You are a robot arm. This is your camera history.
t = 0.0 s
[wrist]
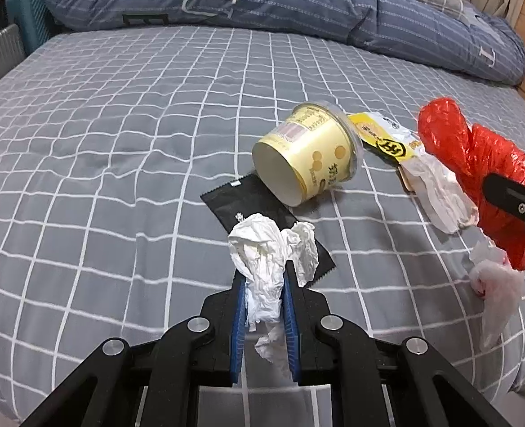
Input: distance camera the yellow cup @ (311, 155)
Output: 8.3 inches
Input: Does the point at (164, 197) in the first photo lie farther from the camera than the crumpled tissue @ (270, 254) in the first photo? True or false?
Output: true
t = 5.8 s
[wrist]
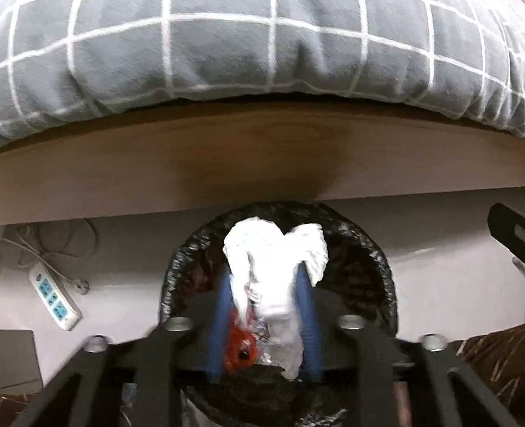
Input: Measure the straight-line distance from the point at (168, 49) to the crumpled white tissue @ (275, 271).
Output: 4.2 inches
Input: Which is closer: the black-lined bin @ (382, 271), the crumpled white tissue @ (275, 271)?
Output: the crumpled white tissue
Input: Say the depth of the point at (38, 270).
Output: 18.5 inches
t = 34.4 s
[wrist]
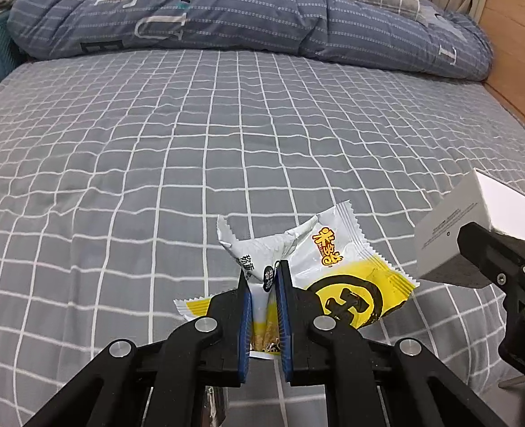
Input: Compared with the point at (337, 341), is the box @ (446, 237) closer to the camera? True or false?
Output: false
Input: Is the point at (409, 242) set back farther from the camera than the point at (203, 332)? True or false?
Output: true
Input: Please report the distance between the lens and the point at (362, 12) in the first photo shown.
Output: 22.6 inches
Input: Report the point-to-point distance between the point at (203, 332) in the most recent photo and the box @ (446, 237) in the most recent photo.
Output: 5.4 inches
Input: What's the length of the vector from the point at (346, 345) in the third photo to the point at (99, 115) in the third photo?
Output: 19.6 inches
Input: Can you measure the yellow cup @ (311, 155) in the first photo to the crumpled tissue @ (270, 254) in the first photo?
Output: 5.0 inches
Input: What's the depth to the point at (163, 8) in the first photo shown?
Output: 23.2 inches
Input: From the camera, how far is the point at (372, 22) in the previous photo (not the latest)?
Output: 4.2 inches
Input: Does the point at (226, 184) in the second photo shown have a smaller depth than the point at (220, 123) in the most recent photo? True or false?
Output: true
